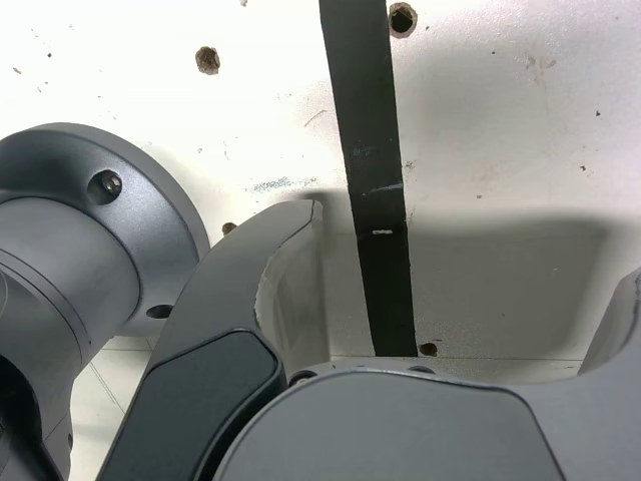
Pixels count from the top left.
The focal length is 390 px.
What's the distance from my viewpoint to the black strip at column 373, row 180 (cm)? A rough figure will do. That's 14 cm.
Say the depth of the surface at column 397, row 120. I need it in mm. The surface at column 397, row 120 sits about 130 mm away.
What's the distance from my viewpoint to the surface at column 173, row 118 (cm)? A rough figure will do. Close to 14 cm.
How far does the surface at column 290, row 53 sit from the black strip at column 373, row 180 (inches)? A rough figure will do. Roughly 2 in in a straight line.
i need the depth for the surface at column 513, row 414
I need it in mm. Close to 53 mm.
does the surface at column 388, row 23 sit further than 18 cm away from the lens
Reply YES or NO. NO
